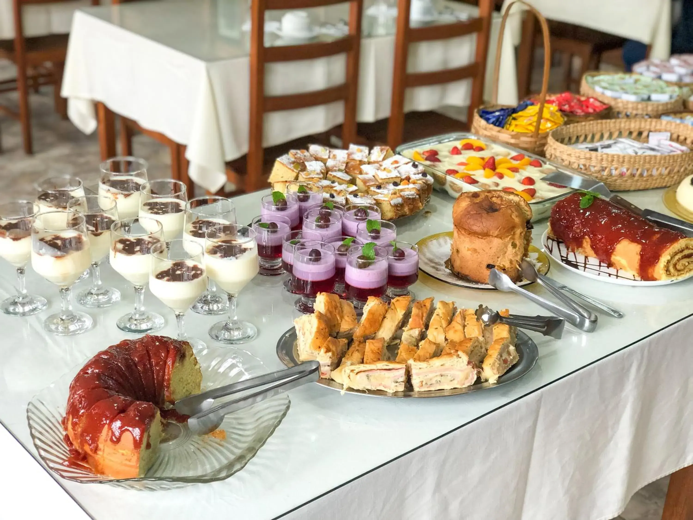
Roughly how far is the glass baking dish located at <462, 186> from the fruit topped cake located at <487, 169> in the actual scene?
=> approximately 0.4 feet
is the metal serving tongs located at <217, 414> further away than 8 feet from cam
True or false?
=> false
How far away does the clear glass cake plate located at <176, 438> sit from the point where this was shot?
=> approximately 4.4 feet
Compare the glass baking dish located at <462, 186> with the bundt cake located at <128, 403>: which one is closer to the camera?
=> the bundt cake
